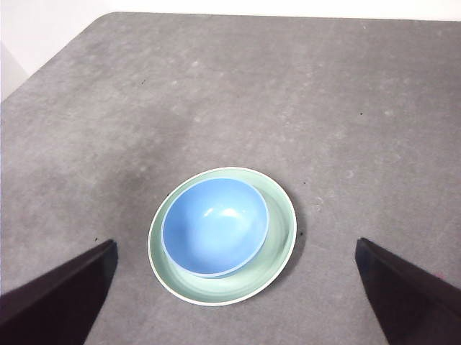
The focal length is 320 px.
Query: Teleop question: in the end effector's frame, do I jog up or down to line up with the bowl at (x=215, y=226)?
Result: For pointing at the bowl at (x=215, y=226), the required vertical shift in the gripper frame is down.
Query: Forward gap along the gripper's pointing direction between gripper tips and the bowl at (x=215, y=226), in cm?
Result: The fingertips would draw level with the bowl at (x=215, y=226) after a forward move of 29.4 centimetres.
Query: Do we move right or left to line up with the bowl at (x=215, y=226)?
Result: Relative to the end effector, the bowl at (x=215, y=226) falls on the left.
